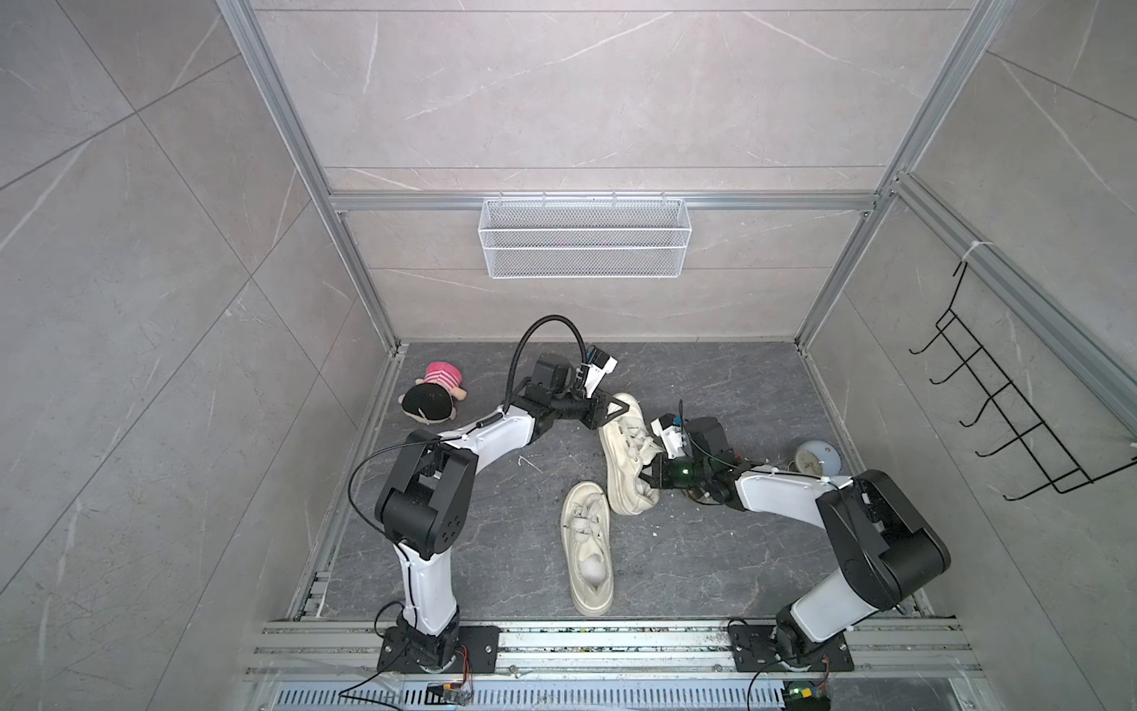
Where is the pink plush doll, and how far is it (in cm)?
(434, 396), 100.1 cm
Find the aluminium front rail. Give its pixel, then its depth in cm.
(299, 664), 74.4 cm
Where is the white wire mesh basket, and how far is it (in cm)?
(512, 246), 95.6 cm
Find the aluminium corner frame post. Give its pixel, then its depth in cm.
(980, 22), 69.9 cm
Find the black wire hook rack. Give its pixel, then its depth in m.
(1064, 473), 0.594 m
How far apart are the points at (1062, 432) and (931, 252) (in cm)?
39.0
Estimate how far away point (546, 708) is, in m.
0.703
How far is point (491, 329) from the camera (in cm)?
125.1
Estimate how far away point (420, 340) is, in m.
1.244
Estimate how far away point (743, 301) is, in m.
1.171
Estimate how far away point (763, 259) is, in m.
1.071
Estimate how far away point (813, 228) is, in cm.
100.9
